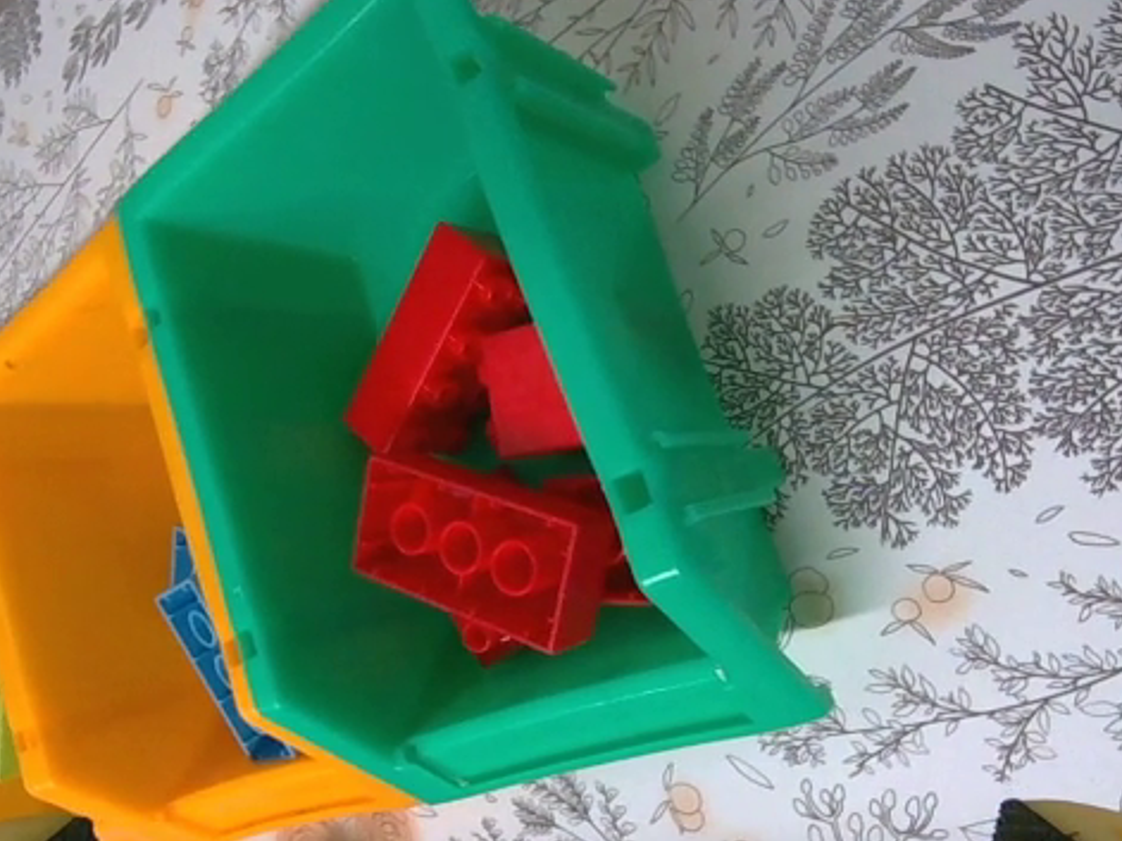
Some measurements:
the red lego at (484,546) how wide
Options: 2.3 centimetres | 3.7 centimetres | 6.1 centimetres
3.7 centimetres

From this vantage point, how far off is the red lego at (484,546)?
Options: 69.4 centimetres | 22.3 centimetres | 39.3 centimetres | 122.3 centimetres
22.3 centimetres

